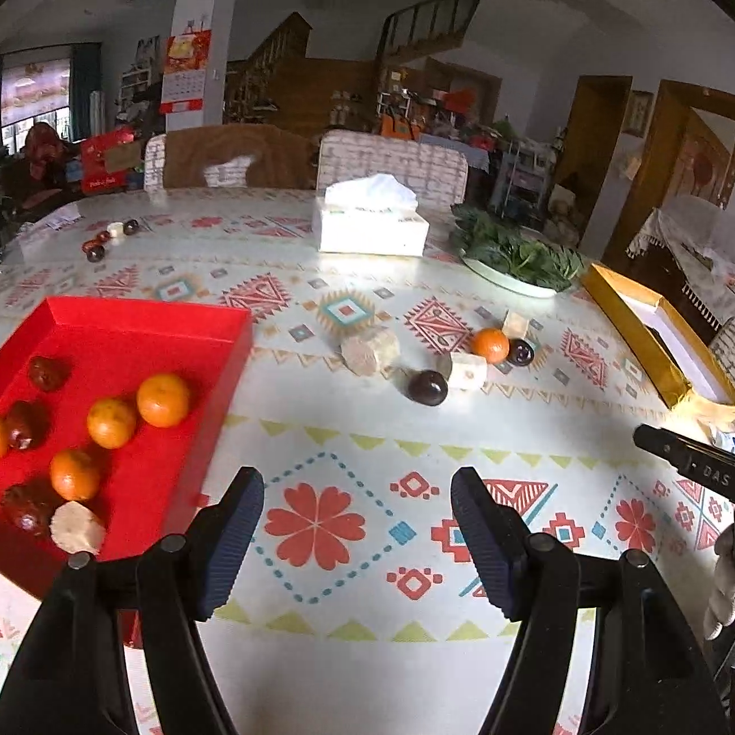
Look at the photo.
Q1. In the photo, is the shallow red plastic tray at [112, 343] right or left of the dark round fruit at [427, 389]?
A1. left

Q2. Tell me: right or left, which way does the orange at [163, 396] have to move to be centred across the width of the photo?
A2. right

Q3. Is a finger opening of 2.4 inches too small for the dark round fruit at [427, 389]? Reply YES or NO.
A3. NO

